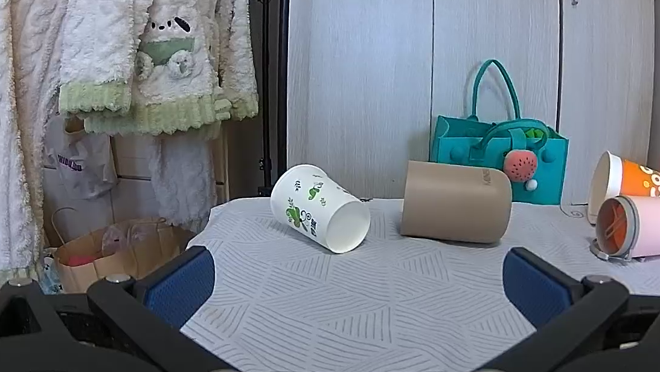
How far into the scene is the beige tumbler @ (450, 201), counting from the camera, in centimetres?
Its depth is about 41.7 cm.
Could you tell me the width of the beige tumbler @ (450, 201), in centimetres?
About 7.3 cm across.
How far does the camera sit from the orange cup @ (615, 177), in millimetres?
Roughly 457 mm.
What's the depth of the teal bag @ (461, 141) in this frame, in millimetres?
It's roughly 896 mm from the lens.
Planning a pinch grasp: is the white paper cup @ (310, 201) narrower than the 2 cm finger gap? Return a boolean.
false
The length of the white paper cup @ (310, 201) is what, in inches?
Probably 3.9 in.
